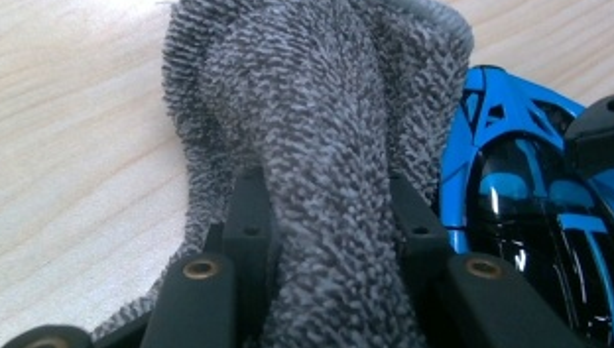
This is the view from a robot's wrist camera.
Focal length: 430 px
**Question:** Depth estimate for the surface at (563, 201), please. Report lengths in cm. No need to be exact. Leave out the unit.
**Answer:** 12

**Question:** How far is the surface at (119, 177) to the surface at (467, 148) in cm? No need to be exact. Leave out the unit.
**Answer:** 10

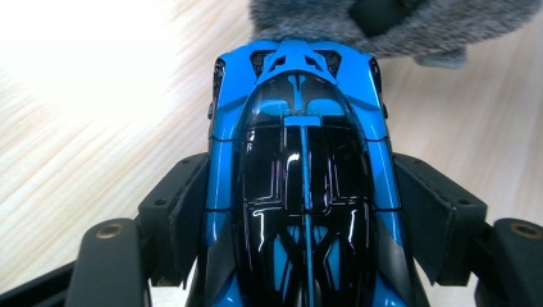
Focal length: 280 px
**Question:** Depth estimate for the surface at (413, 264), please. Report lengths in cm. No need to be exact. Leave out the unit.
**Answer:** 7

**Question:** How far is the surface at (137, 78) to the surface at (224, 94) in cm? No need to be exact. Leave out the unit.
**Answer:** 16

